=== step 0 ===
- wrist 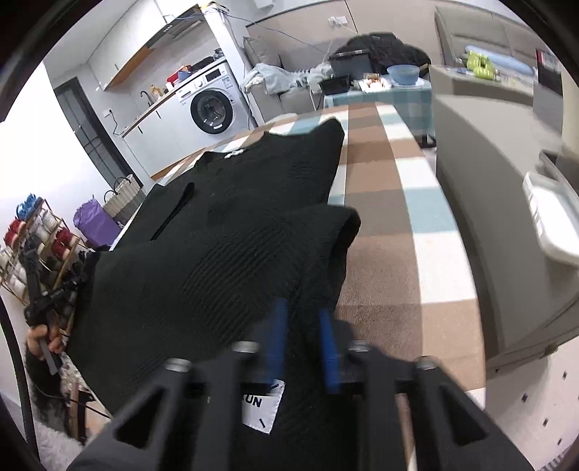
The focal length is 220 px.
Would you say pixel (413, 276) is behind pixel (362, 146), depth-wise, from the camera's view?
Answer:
No
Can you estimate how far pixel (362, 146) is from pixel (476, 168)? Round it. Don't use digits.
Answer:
Eighteen centimetres
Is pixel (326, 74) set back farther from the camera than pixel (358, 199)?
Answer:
Yes
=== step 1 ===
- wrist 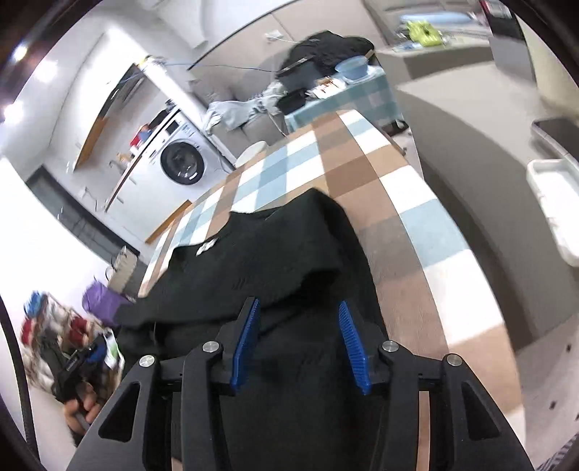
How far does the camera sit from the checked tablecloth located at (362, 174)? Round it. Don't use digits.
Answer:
Twenty-eight centimetres
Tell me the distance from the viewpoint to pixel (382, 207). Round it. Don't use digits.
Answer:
Twenty-three centimetres
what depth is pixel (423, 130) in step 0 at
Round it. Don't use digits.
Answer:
Ninety-five centimetres
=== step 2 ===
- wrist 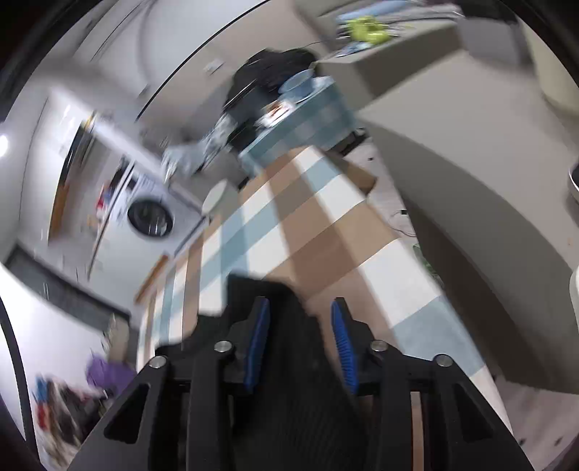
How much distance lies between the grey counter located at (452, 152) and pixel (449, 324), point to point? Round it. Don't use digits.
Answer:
Fourteen centimetres
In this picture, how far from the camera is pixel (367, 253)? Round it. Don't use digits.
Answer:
Twenty-one centimetres
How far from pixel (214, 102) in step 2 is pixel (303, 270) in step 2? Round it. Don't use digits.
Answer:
Two hundred thirty-five centimetres
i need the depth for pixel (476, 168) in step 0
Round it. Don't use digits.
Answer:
Twenty-one centimetres
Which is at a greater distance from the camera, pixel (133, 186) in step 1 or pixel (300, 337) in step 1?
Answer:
Pixel (133, 186) in step 1
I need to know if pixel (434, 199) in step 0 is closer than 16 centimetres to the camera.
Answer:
No
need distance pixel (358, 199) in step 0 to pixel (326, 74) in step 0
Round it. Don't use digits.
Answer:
One hundred fifty-seven centimetres
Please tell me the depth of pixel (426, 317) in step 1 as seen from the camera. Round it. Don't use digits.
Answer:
Fifteen centimetres
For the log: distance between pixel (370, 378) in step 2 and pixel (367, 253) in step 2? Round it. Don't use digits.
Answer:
Sixteen centimetres
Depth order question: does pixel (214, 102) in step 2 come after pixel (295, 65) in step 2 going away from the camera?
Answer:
Yes
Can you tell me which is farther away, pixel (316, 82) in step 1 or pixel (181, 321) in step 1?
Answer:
Pixel (316, 82) in step 1
